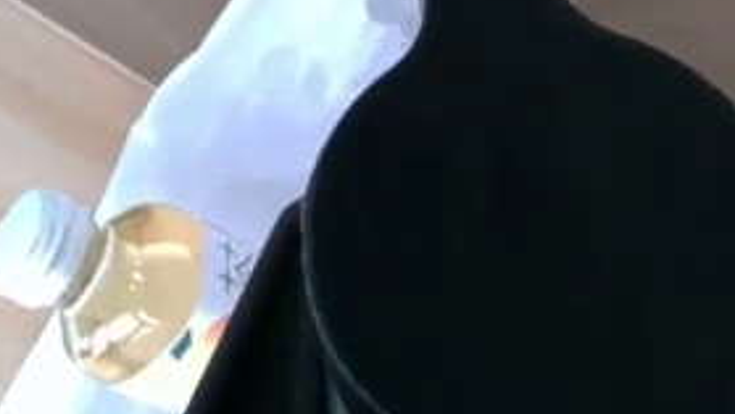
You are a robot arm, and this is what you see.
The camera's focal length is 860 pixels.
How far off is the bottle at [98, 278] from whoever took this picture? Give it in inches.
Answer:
The camera is 11.7 inches from the bottle at [98, 278].
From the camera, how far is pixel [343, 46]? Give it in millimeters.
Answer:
I'd say 322 millimeters.
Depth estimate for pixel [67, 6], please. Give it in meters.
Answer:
Maybe 0.692 meters.
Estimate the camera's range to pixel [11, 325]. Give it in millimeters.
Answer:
Depth: 710 millimeters.
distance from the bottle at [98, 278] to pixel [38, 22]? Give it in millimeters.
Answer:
457 millimeters or so.
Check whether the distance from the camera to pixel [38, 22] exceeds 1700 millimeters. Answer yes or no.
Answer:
no
